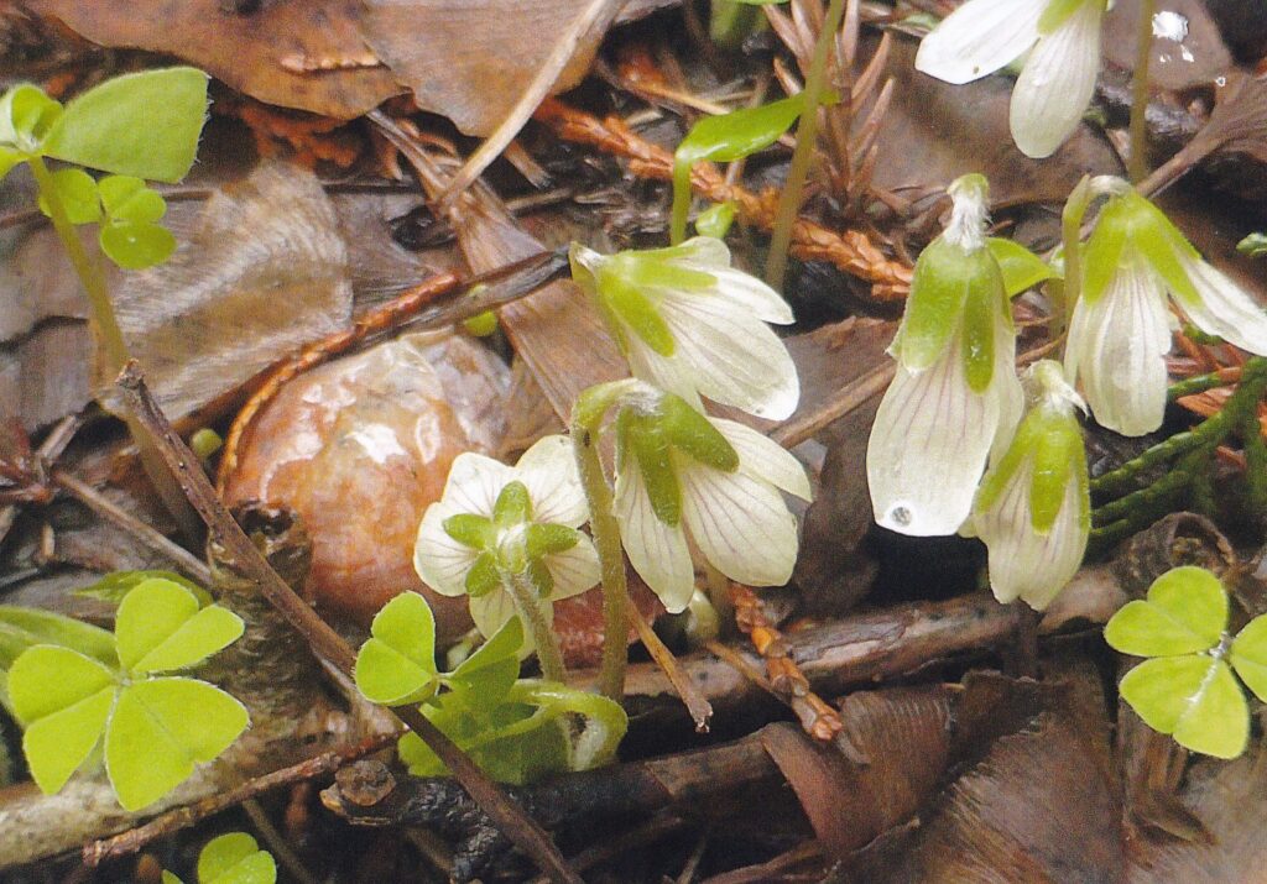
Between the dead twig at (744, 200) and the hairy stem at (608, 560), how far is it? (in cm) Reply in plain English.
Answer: The estimated distance from the dead twig at (744, 200) to the hairy stem at (608, 560) is 3.0cm.
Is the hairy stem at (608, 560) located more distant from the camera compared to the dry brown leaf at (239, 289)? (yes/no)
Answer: No.
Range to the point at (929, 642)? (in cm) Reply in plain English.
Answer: From the lens, the point at (929, 642) is about 7.8cm away.
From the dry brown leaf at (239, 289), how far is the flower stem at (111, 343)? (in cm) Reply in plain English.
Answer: Straight-line distance, the dry brown leaf at (239, 289) to the flower stem at (111, 343): 1.1cm.
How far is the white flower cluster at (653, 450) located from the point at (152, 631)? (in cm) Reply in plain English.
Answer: From the white flower cluster at (653, 450) to the point at (152, 631) it is 2.5cm.
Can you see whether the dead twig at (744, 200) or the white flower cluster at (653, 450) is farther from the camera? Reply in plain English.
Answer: In terms of distance to the camera, between the dead twig at (744, 200) and the white flower cluster at (653, 450) the larger belongs to the dead twig.
